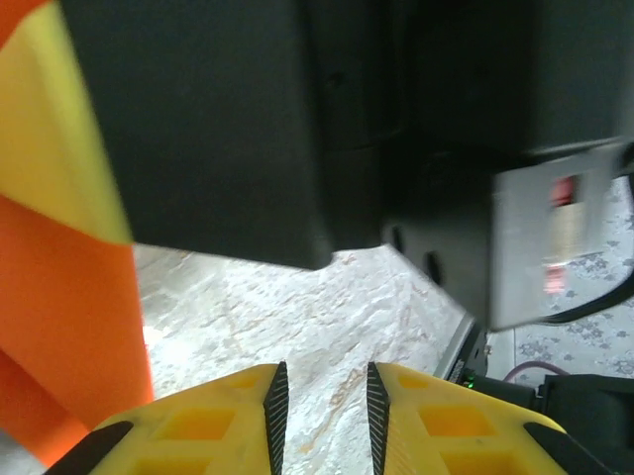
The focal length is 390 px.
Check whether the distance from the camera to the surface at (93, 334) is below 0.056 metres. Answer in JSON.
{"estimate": false}
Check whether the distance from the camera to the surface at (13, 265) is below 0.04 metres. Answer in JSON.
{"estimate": false}
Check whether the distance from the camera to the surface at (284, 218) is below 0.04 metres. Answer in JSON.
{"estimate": false}
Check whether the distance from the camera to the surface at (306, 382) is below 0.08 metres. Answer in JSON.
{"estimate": false}
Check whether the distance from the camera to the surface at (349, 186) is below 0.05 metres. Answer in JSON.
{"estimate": false}
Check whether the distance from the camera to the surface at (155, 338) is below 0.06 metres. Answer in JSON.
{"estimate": false}
